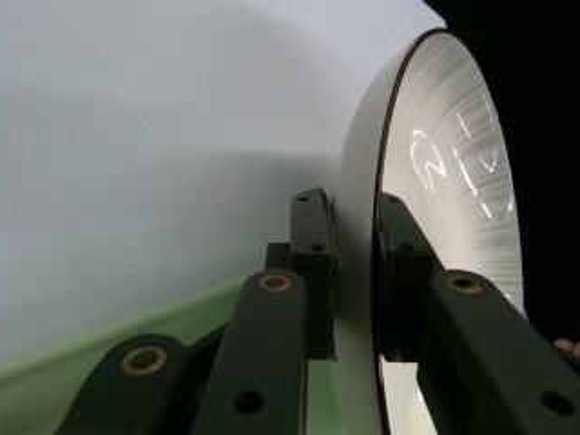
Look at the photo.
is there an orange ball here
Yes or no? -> No
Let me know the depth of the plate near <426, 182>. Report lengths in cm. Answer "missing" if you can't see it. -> 18.7 cm
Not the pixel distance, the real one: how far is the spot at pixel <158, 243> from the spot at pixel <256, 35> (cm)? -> 12.0 cm
